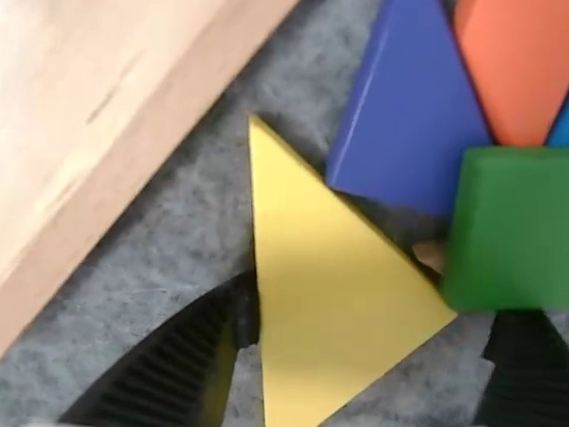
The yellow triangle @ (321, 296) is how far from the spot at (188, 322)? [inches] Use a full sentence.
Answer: The Euclidean distance from the spot at (188, 322) to the yellow triangle @ (321, 296) measures 1.2 in.
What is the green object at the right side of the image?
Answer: It is a block with slightly rounded edges.
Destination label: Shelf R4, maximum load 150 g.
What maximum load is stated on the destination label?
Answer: 150 g
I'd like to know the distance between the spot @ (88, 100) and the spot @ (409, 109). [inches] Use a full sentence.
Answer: The straight-line distance between the spot @ (88, 100) and the spot @ (409, 109) is 2.6 in.
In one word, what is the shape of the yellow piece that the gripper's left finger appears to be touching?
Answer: Triangle
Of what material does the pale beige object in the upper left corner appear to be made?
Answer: Light-coloured wood
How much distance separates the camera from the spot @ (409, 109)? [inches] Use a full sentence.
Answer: The range from the camera to the spot @ (409, 109) is 3.7 in.
